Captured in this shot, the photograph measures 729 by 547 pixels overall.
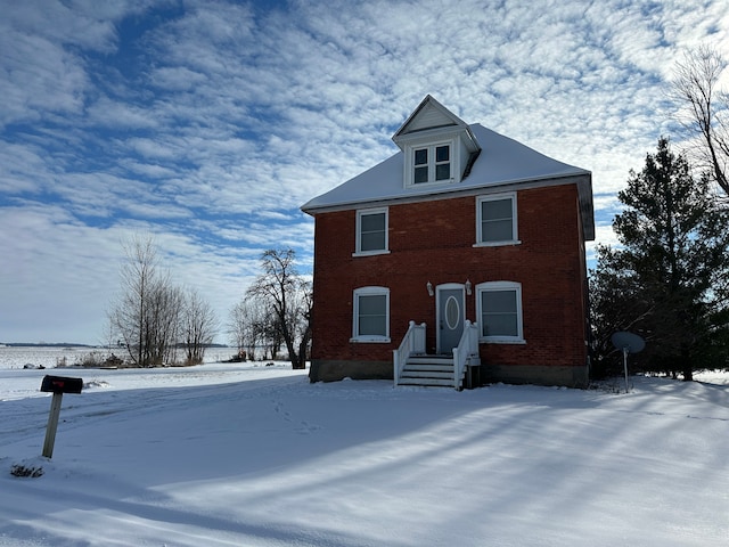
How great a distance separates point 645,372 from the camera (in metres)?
22.0

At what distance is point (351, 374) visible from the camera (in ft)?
55.7

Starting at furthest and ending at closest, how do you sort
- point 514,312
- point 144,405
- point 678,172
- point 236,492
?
point 678,172 → point 514,312 → point 144,405 → point 236,492

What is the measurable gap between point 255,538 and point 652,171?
25.1m

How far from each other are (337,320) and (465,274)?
4.75 m

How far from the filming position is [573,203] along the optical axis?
14.7 meters

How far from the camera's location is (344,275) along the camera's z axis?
58.0 ft

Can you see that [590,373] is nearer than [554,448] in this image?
No

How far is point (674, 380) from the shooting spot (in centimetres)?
1939

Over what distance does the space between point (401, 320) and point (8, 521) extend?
43.0ft

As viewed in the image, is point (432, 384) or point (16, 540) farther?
point (432, 384)

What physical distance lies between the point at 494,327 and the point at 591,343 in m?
6.65

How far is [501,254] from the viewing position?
1546 centimetres

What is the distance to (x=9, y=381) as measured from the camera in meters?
19.8

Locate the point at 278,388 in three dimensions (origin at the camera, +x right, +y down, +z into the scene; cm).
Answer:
(-273, 363, 1586)

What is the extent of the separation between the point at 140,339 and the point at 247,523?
37.8m

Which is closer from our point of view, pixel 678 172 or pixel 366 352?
pixel 366 352

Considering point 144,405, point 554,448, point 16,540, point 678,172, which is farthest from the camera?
point 678,172

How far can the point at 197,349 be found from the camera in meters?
49.2

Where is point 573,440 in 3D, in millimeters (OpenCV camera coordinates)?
(3109, 2482, 7430)

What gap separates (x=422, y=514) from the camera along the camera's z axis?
14.2 feet

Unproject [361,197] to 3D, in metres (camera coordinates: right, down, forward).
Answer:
(-0.10, -2.66, 17.56)

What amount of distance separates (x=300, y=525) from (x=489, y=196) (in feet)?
44.2
